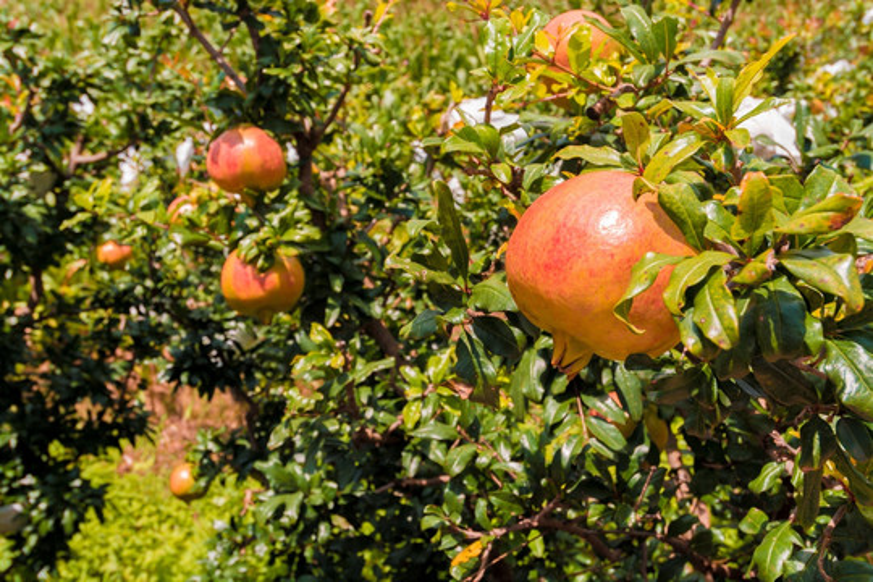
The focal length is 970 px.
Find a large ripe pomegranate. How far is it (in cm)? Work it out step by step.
Pixel: (592, 267)
Edges: (584, 175), (602, 356)
Size in the image = sqrt((602 - 584)**2 + (356 - 175)**2) = 182 px
True size ~ 8.8 cm
Distance from the camera = focal length * true size / size in the image = 970 * 8.8 / 182 = 46.9 cm
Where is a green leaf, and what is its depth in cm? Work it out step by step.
Pixel: (451, 228)
Edges: (437, 180), (466, 280)
Size in the image = sqrt((466 - 437)**2 + (280 - 180)**2) = 104 px
True size ~ 6.5 cm
Distance from the camera = focal length * true size / size in the image = 970 * 6.5 / 104 = 60.6 cm
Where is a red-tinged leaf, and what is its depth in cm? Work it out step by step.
Pixel: (825, 215)
Edges: (781, 231), (862, 201)
Size in the image = sqrt((862 - 781)**2 + (231 - 201)**2) = 86 px
True size ~ 3.8 cm
Distance from the camera = focal length * true size / size in the image = 970 * 3.8 / 86 = 42.9 cm
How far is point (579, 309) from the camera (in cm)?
46.6
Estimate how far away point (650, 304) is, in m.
0.46
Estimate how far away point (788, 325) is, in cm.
43.9
